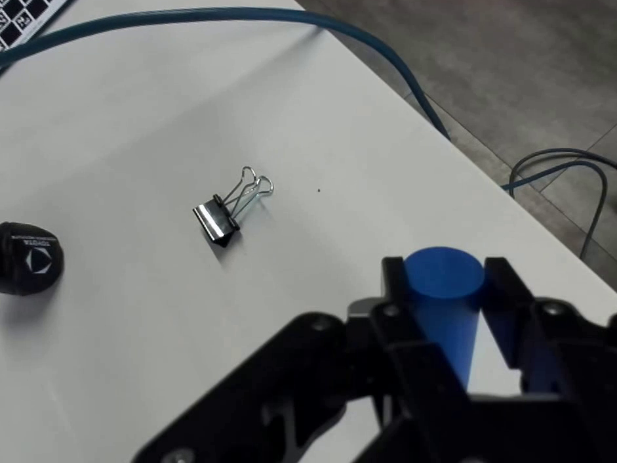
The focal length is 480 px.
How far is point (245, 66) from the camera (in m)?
0.39
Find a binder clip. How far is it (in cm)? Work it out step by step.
Position in the image: (218, 212)
Endpoints: (206, 231), (256, 174)
Apparent size = sqrt((256 - 206)**2 + (231 - 174)**2) = 76 px
True size ~ 5.5 cm
Depth = focal length * true size / apparent size = 480 * 5.5 / 76 = 34.7 cm
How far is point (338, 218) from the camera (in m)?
0.32
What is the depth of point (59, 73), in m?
0.49
